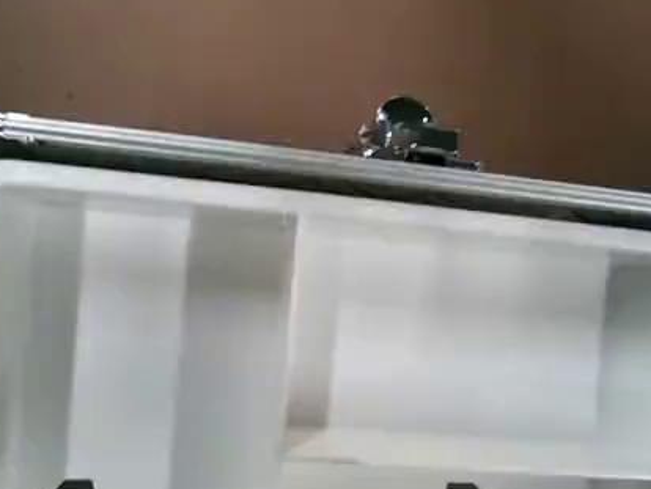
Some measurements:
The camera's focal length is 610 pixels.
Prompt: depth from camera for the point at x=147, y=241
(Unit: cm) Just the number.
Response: 18.9

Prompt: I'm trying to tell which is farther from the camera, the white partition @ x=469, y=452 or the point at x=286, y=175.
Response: white partition @ x=469, y=452

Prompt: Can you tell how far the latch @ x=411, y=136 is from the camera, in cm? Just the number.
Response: 17.0

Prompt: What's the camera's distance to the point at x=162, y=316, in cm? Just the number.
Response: 18.9

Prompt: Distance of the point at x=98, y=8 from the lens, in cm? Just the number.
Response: 27.1

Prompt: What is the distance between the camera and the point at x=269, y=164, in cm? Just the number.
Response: 15.9

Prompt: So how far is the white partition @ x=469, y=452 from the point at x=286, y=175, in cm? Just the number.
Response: 10.3

